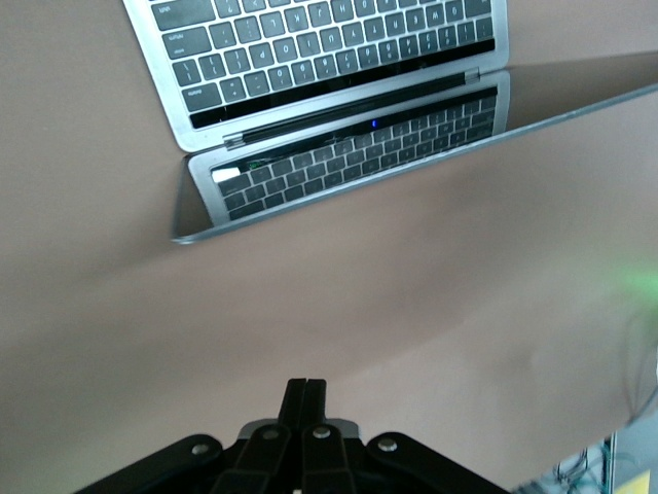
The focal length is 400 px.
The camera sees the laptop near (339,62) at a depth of 12.6 in.
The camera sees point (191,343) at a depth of 14.3 in.
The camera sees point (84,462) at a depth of 14.4 in.
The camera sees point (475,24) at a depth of 13.6 in.
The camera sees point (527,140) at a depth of 16.0 in.
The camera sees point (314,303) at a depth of 15.3 in.
